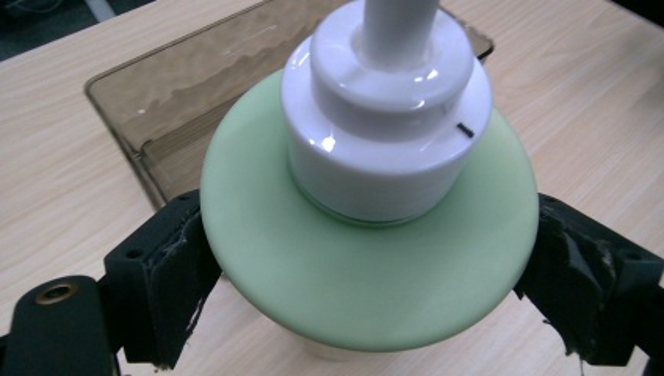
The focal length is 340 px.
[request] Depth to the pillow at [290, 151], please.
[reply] I don't see a pillow.
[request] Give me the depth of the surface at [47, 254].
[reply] About 25.5 centimeters.
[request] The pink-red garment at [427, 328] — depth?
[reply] I can't spot any pink-red garment.
